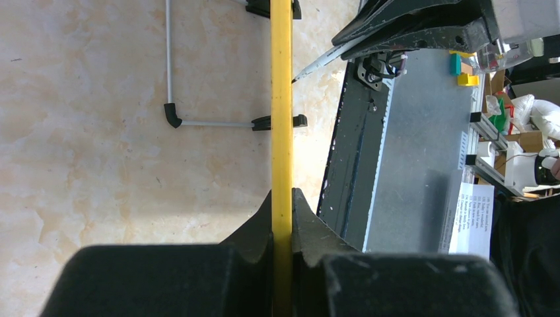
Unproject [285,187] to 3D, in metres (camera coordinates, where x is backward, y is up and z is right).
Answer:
(-0.085, -0.009, 0.000)

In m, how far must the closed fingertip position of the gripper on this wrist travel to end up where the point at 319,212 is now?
0.292

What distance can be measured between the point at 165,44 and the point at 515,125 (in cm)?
331.0

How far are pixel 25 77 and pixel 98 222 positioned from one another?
13.2 cm

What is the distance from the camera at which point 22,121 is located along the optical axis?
223 mm

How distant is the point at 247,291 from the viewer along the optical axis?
0.143ft

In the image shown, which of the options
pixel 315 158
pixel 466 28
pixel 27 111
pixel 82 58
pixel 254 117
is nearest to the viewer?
pixel 466 28

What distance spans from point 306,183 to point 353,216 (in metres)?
0.118

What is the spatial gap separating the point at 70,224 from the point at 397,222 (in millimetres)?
516

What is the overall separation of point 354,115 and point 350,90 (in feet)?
0.138

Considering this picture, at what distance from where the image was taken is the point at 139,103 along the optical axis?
10.84 inches

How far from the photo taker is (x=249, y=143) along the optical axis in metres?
0.353

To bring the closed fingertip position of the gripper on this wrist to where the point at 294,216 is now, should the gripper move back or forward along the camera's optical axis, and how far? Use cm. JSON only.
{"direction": "back", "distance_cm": 4.9}

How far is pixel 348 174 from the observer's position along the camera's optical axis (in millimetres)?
469

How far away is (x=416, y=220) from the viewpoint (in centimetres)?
60.2

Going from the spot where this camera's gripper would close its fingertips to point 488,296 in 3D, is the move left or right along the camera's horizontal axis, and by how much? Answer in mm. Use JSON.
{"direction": "right", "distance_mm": 22}

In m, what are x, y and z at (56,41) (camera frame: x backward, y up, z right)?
(-0.236, 0.097, -0.191)

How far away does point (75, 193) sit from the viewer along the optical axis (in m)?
0.244

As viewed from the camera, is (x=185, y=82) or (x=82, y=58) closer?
(x=82, y=58)

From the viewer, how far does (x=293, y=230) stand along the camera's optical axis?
3.56 inches

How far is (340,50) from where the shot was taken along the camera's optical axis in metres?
0.265

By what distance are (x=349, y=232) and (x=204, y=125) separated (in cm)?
29.1

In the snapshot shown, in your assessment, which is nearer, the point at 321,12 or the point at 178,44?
the point at 178,44

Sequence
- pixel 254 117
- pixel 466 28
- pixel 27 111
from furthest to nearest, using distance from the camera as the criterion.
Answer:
1. pixel 254 117
2. pixel 27 111
3. pixel 466 28

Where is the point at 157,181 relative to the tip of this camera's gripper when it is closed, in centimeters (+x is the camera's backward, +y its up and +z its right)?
(-13.6, -0.4, -12.8)

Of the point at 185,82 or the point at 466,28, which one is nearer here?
the point at 466,28

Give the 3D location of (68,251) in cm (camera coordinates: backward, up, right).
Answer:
(-24.0, -8.0, -18.4)
